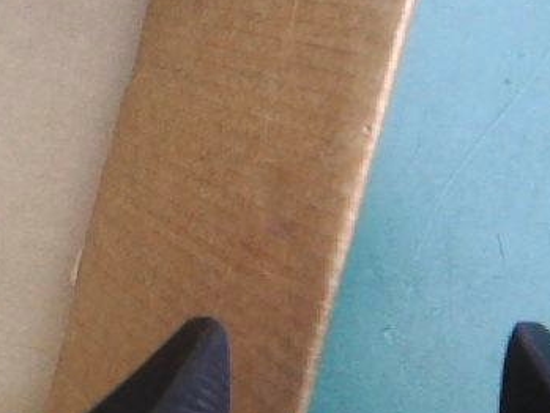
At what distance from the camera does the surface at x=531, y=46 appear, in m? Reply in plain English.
The distance between the lens and the surface at x=531, y=46 is 0.245m.

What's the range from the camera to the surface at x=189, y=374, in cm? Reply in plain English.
From where the picture was taken, the surface at x=189, y=374 is about 10.1cm away.

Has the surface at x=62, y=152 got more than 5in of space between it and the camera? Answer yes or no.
yes

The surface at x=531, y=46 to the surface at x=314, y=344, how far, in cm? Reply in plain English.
Measured in 3D, the distance from the surface at x=531, y=46 to the surface at x=314, y=344 is 15.5cm.

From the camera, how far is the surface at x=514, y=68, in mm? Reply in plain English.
The camera is separated from the surface at x=514, y=68 by 246mm.

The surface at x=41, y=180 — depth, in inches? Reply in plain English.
From the viewpoint of this photo, the surface at x=41, y=180 is 9.7in away.

